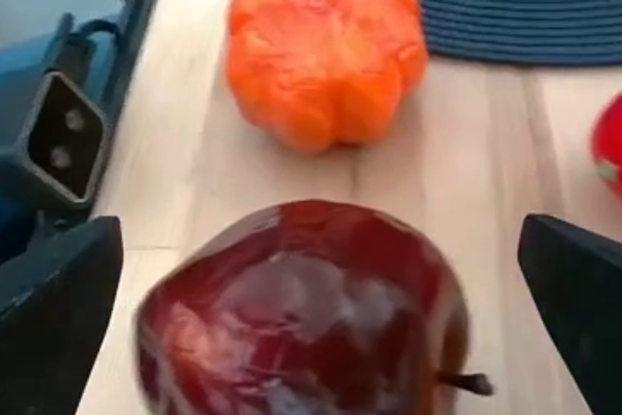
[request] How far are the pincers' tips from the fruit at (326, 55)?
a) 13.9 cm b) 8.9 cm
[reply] b)
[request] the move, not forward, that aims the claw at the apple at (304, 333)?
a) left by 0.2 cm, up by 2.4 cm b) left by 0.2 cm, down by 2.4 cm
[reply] b)
